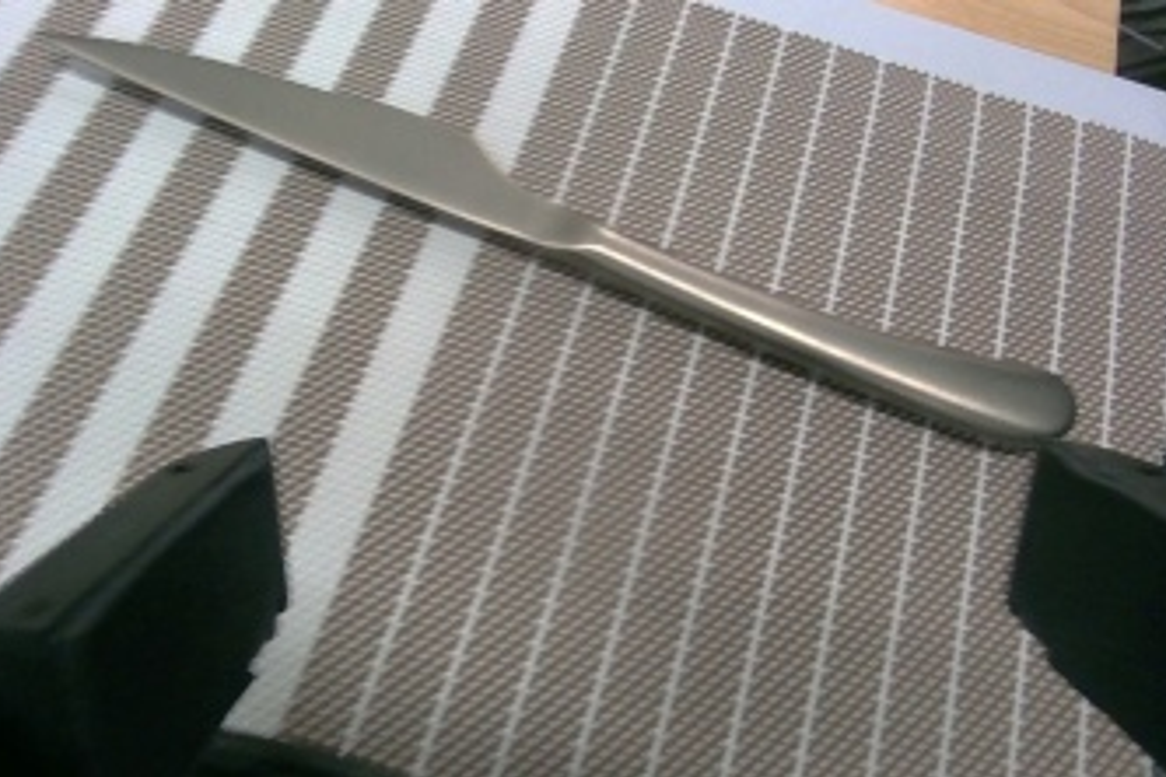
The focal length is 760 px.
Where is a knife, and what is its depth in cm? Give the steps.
Pixel: (568, 239)
Edge pixels: (126, 42), (1069, 429)
Apparent size = sqrt((1069 - 126)**2 + (429 - 42)**2) = 1019 px
Physical size ~ 22.0 cm
Distance from the camera = focal length * physical size / apparent size = 760 * 22.0 / 1019 = 16.4 cm
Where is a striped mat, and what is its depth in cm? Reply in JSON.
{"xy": [621, 579], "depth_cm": 14.2}
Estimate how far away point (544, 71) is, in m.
0.179
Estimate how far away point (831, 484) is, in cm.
15.2
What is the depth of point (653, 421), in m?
0.153
